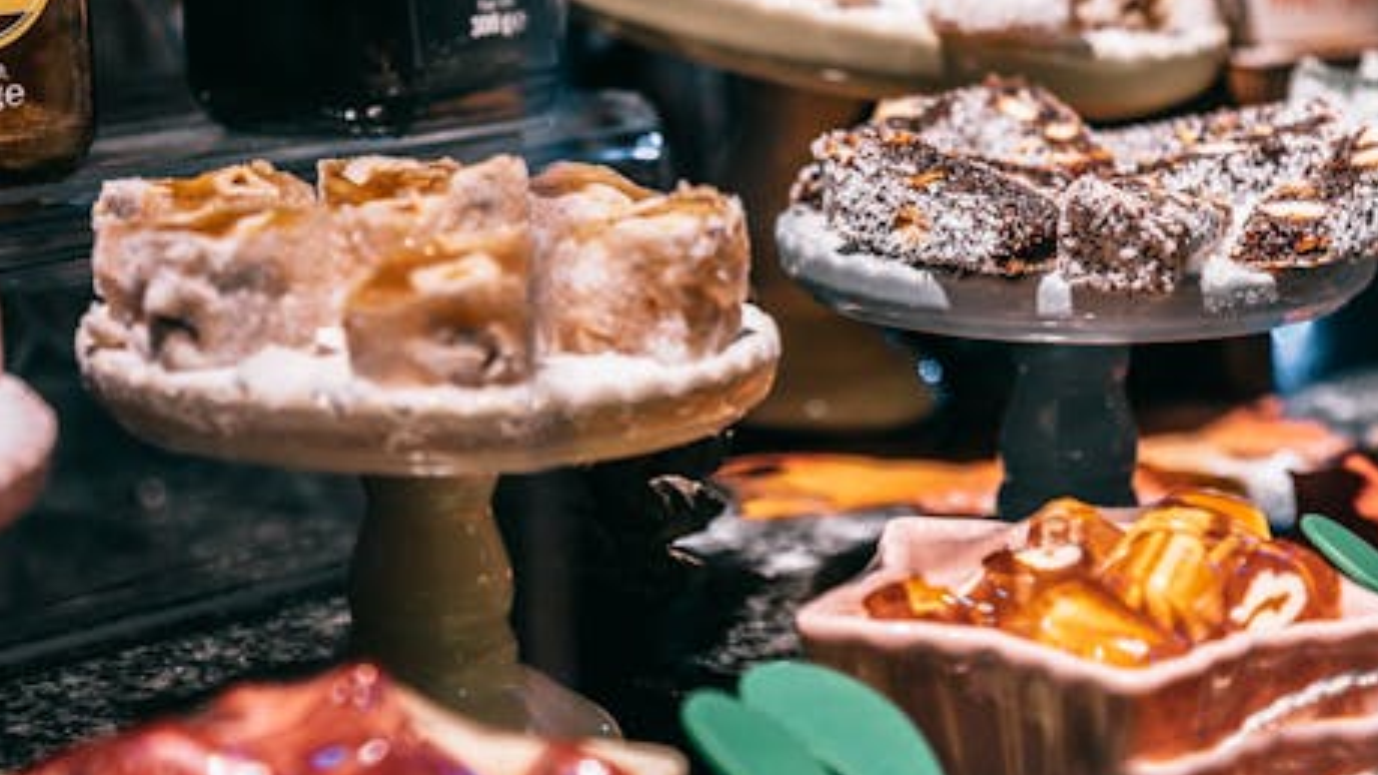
Need to know how much deeper the caramel pastry seen at x=929, y=205 is than the pink ceramic dish seen at x=1121, y=734. Report lengths in centimetres. Say it as you would aloud. -> Eighteen centimetres
Distance of the ceramic pedestal stand seen at x=439, y=482 from the lens in centimetres? Say it as you would aloud. -> Ninety-two centimetres
How far is the ceramic pedestal stand seen at x=439, y=482 from the pink ceramic dish seen at x=1121, y=734 in centimetres? Say it as you would aloud. -> Eighteen centimetres
Estimate the camera's range to the spot at x=55, y=644. Report lengths in centimetres. Say it as you would aloud. -> Ninety-three centimetres
How far is the spot at x=376, y=304 from me, looking through this camera in centimetres? Say it as you would aloud. -> Eighty-three centimetres
How far into the scene is the spot at x=1118, y=548, counting from the camera in centimetres? Say it as you would aloud. -> Eighty-eight centimetres
